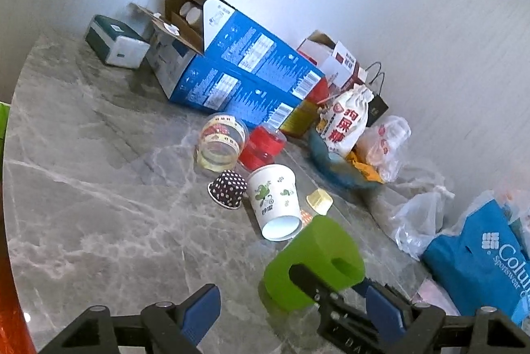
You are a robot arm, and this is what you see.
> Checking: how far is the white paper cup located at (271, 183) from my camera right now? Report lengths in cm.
It's 37.6 cm away.
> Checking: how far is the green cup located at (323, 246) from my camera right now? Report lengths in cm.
It's 25.5 cm away.
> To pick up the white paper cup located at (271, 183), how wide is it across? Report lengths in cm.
Approximately 5.7 cm.
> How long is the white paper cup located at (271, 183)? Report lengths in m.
About 0.098 m, I think.
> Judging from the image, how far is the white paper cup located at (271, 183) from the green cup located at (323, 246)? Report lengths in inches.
About 5.8 in, straight-line.
